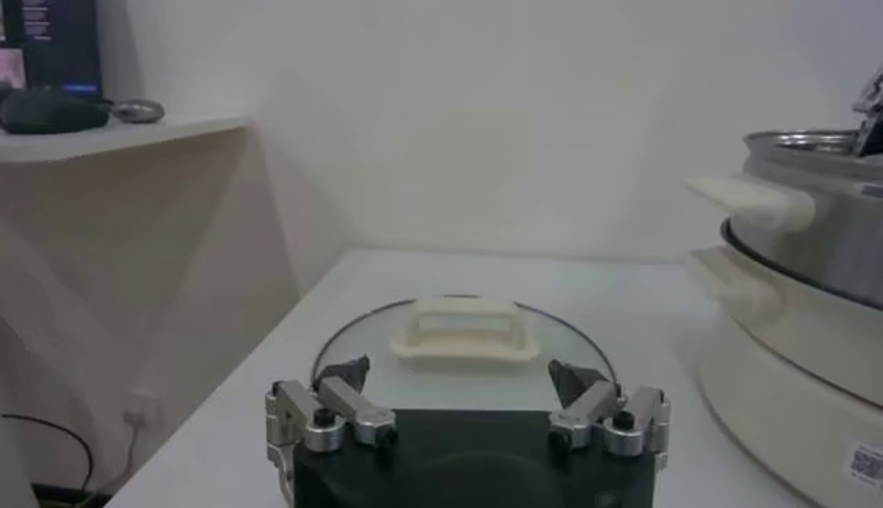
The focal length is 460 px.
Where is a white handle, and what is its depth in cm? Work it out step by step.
Position in the image: (777, 207)
Opposite edges: (688, 181), (813, 219)
Size in the image = sqrt((813 - 688)^2 + (219 - 181)^2) = 131 px
Physical size ≈ 7.8 cm
Depth = focal length * physical size / size in the image = 460 * 7.8 / 131 = 27.4 cm
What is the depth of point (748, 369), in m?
0.324
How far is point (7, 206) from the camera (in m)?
0.825
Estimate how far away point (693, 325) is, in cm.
50.8
